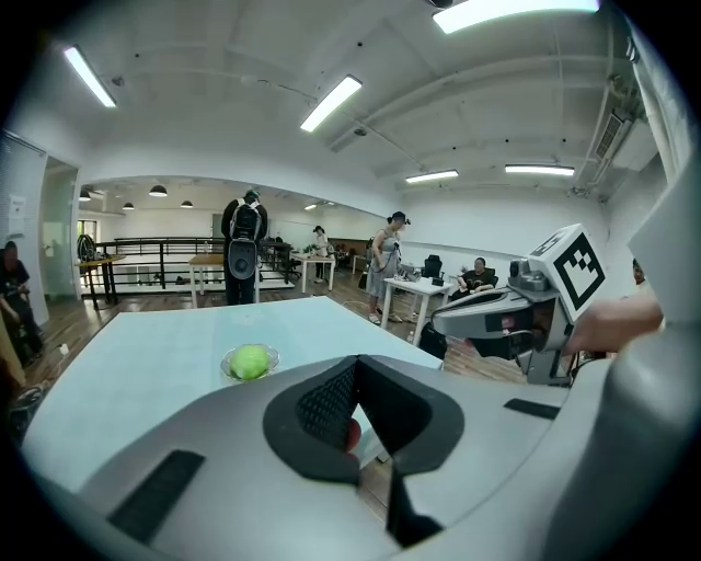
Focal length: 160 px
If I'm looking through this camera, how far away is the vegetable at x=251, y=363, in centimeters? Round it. 35 centimeters, roughly.
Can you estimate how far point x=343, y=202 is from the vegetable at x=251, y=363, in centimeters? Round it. My estimate is 417 centimeters.
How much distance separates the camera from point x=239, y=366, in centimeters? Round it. It's 33 centimeters away.
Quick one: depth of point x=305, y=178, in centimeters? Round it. The depth is 319 centimeters.
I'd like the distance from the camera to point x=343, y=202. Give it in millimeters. Estimated at 3920 millimeters.
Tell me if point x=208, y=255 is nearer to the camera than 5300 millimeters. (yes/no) Yes.
